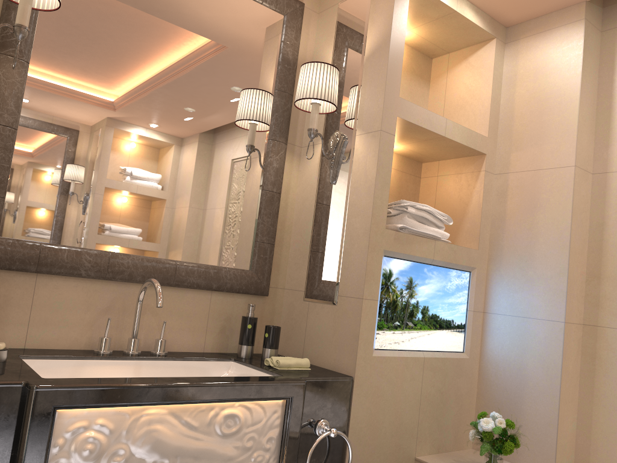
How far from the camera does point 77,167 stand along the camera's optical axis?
1.80m

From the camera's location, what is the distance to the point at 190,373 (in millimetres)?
1918

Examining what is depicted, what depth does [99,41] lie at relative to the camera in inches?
73.0

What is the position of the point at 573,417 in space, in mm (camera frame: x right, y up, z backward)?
(1070, -751, -2160)

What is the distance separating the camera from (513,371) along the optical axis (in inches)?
89.2

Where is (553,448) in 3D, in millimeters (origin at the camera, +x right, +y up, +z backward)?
(956, -848, -2087)

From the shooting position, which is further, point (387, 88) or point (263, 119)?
point (263, 119)

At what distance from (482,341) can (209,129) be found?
1.50 m

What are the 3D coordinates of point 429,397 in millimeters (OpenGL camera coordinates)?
(494, -679, -2186)

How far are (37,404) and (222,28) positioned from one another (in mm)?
1546

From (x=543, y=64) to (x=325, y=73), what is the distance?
1.03 meters

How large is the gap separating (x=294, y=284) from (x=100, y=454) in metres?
1.11

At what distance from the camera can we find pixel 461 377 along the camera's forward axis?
91.4 inches

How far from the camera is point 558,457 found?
2.09m

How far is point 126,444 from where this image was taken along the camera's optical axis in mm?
1399

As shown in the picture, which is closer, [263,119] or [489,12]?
[263,119]

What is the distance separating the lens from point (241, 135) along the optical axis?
220cm

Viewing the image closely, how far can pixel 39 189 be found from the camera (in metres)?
1.73

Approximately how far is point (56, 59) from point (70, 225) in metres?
0.55

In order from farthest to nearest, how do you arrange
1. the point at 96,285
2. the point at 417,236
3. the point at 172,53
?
the point at 417,236 > the point at 172,53 > the point at 96,285

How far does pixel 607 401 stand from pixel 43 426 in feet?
6.55

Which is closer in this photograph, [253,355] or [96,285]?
[96,285]

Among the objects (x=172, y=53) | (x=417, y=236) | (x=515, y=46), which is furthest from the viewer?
(x=515, y=46)
